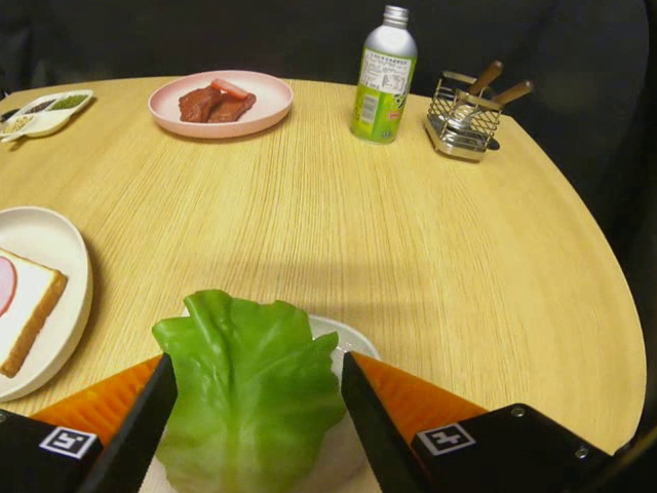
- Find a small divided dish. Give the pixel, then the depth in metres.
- <46, 115>, 0.361m
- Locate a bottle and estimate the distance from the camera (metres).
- <385, 76>, 0.323m
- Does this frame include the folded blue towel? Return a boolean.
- False
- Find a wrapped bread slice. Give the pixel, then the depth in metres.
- Can't see any wrapped bread slice
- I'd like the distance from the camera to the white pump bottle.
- Not in frame
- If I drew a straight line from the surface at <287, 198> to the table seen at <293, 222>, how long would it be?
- 0.036m
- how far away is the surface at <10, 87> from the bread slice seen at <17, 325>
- 1.042m
